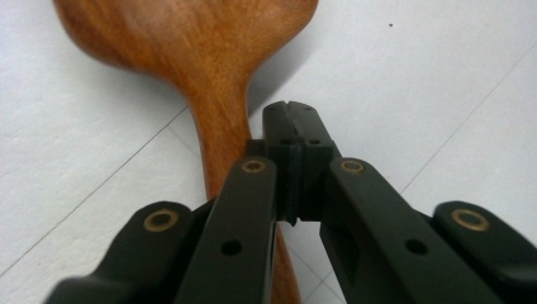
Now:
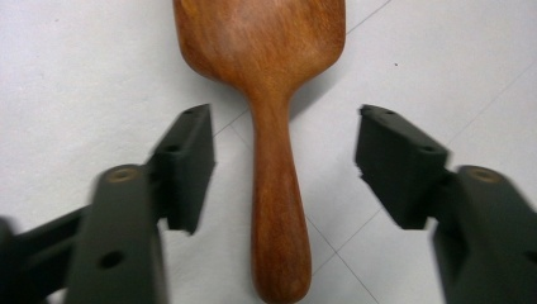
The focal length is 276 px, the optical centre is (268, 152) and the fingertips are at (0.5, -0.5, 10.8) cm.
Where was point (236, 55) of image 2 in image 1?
[149, 27]
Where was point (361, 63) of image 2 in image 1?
[344, 26]
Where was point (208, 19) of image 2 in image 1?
out of view
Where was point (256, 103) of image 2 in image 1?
[194, 99]
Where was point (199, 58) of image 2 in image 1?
[93, 38]
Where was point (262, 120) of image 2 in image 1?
[207, 125]
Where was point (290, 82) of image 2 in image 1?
[242, 62]
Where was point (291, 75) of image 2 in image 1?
[243, 50]
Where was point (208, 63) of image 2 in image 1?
[109, 46]
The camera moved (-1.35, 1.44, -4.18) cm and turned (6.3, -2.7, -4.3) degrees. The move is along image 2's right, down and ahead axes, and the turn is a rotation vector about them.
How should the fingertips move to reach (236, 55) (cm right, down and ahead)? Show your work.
In image 1: (149, 27)
Lens distortion: small
With the camera's turn undone = (149, 27) rotated by (-6.3, 2.7, 4.3) degrees = (177, 56)
Shift in x = 177 - 236 = -59 px
Pixels from centre = 177 - 268 = -91 px
Depth = (focal length * move right - pixels from centre * move ahead) / shift = (276 * (-1.35) - (-91) * (-4.18)) / (-59) = (-372.6 - 380.38) / (-59) = -752.98 / (-59) = 12.8 cm
Right of the camera = (x - centre x) * depth / focal length = (236 - 268) * 12.8 / 276 = -1.5 cm
Down from the camera = (y - centre y) * depth / focal length = (55 - 152) * 12.8 / 276 = -4.5 cm
Offset = (right, down, depth) - fingertips = (-1.5, -4.5, 12.8) - (0.5, -0.5, 10.8) = (-2.0, -4.0, 2.0) cm
Between the fingers? no
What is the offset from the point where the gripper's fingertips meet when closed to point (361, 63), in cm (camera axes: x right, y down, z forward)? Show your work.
In image 1: (344, 26)
Lens distortion: small
With the camera's turn undone = (344, 26) rotated by (-6.3, 2.7, 4.3) degrees = (363, 66)
Shift in y = 66 - 63 = 3 px, too small to triangulate
Depth ~ 16.8 cm
Right of the camera = (x - centre x) * depth / focal length = (361 - 268) * 16.8 / 276 = 5.7 cm
Down from the camera = (y - centre y) * depth / focal length = (63 - 152) * 16.8 / 276 = -5.4 cm
Offset = (right, down, depth) - fingertips = (5.7, -5.4, 16.8) - (0.5, -0.5, 10.8) = (5.2, -4.9, 6.0) cm
Between the fingers? no
